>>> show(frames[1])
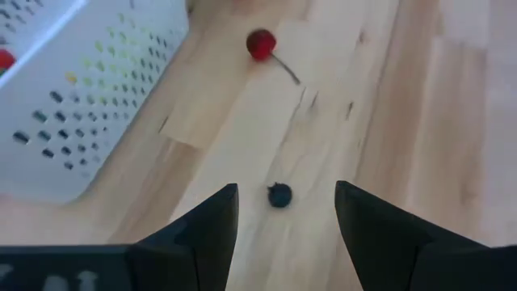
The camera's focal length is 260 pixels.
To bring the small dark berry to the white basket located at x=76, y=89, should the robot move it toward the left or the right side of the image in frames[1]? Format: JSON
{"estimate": "left"}
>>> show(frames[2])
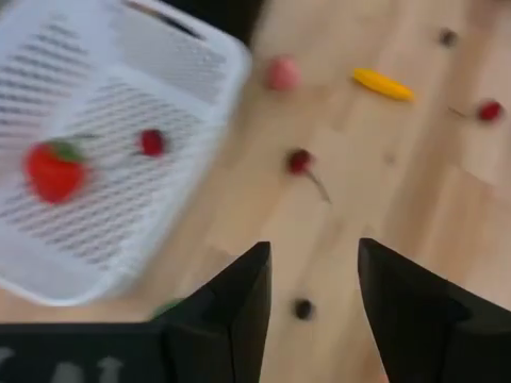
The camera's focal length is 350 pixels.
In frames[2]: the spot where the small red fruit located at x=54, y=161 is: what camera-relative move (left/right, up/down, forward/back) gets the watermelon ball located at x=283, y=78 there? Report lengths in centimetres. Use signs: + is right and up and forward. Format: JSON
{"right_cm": -16.0, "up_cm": -8.4, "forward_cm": -8.0}
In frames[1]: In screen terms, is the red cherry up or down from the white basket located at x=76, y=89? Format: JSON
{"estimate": "up"}
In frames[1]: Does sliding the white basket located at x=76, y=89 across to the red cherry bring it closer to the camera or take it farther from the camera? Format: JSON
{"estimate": "farther"}
